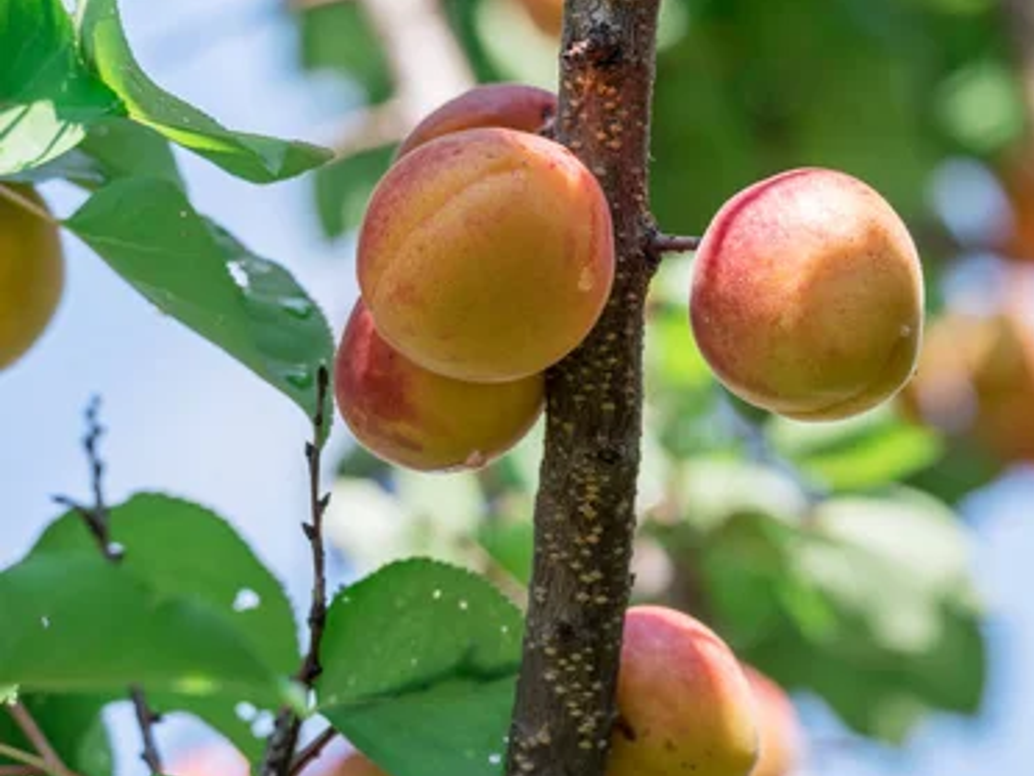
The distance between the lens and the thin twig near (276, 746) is 58.8 cm.
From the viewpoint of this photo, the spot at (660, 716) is 58.9 cm away.
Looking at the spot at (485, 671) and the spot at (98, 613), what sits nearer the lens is the spot at (98, 613).
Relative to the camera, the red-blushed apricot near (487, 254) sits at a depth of 55.6 cm.
